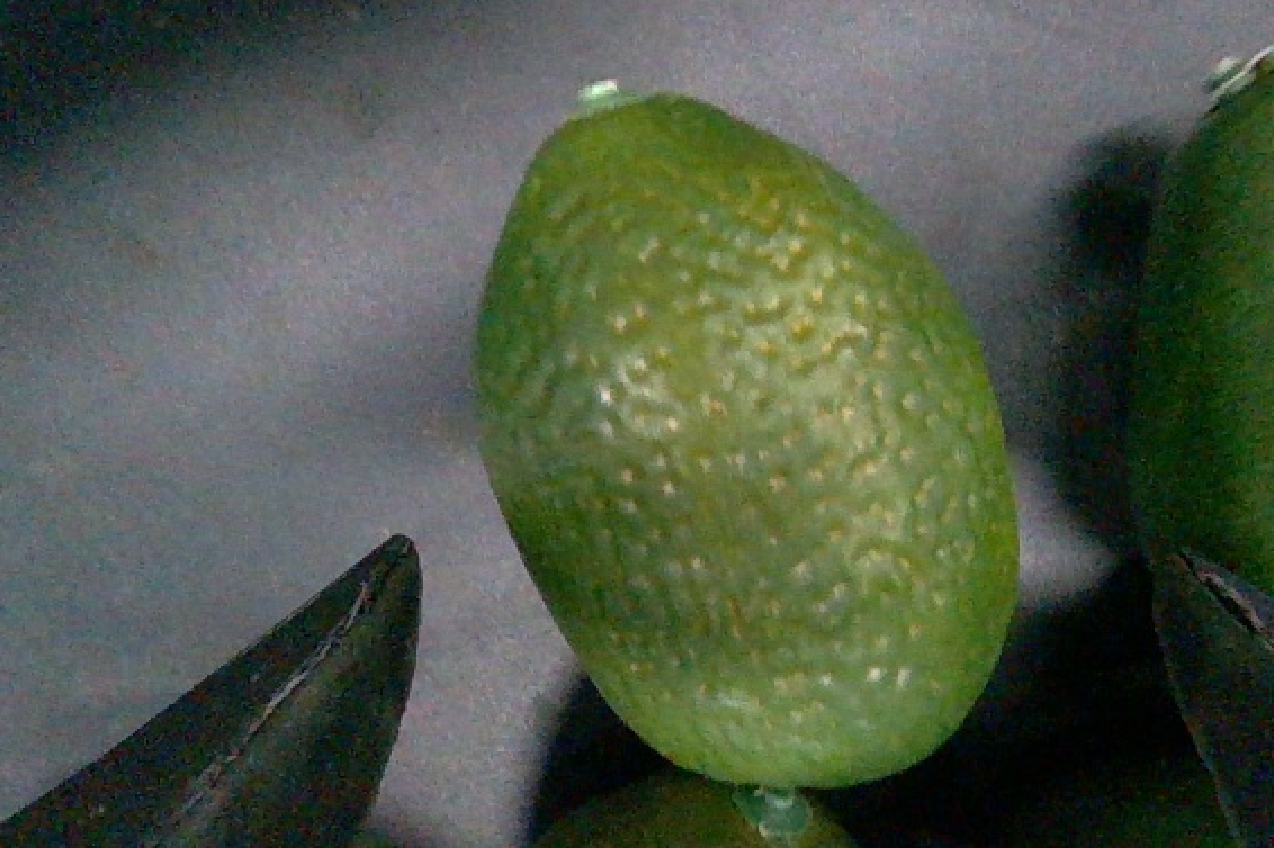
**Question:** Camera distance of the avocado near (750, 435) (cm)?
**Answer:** about 7.9 cm

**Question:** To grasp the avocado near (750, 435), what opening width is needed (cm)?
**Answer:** about 5.1 cm

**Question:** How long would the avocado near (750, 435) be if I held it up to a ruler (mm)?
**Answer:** about 91 mm

